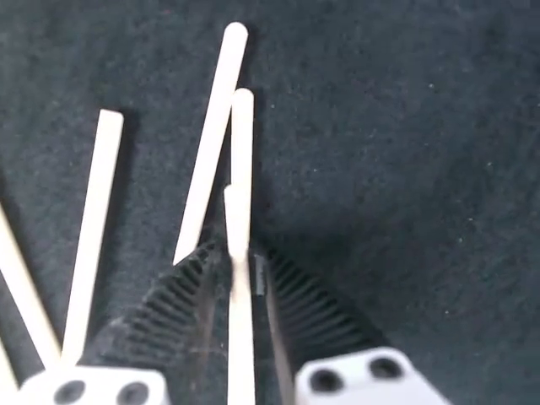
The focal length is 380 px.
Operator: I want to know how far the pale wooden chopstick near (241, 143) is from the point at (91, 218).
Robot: ~0.049 m
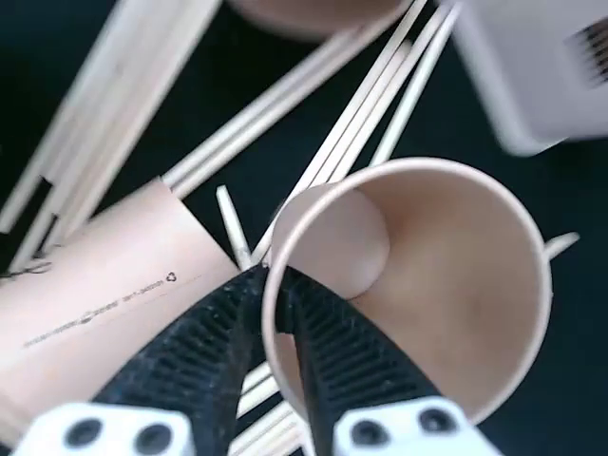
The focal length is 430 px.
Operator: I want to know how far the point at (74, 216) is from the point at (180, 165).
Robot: ~0.053 m
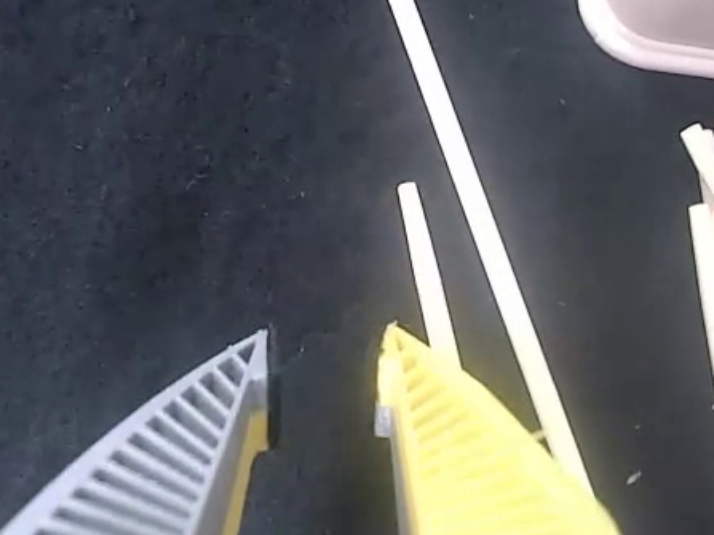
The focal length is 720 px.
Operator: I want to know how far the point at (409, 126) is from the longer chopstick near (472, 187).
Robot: ~0.021 m
